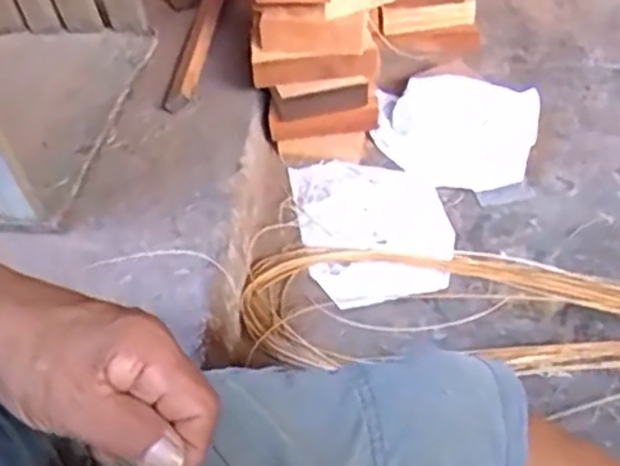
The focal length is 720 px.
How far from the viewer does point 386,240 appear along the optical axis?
1.003 meters

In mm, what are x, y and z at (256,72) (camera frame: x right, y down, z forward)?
(-74, -222, 1048)

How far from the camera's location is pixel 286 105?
1.088 metres

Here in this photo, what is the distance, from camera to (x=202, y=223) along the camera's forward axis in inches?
36.30

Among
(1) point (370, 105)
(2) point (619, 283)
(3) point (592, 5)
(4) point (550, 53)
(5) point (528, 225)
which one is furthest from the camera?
(3) point (592, 5)

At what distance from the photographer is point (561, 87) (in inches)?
47.16

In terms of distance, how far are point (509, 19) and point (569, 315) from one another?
676 millimetres

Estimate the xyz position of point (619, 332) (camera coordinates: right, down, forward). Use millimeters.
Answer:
(374, 120, 848)

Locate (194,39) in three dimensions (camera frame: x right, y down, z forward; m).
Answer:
(-0.182, -0.305, 1.204)

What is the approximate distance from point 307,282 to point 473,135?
0.370 metres

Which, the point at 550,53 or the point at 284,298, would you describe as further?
the point at 550,53

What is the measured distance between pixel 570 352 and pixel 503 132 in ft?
1.300

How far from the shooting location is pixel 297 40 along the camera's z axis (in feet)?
3.397

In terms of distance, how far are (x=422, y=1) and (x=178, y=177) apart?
1.884 feet

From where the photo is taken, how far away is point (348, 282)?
96.0 cm

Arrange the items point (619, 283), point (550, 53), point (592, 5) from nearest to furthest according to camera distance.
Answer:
point (619, 283)
point (550, 53)
point (592, 5)

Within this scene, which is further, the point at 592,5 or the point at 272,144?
the point at 592,5

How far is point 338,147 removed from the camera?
1159mm

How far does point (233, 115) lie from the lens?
109.0cm

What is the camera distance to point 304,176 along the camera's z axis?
1.122 meters

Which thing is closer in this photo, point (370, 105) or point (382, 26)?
point (370, 105)

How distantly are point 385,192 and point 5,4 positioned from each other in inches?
27.46

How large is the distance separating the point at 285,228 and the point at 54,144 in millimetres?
346
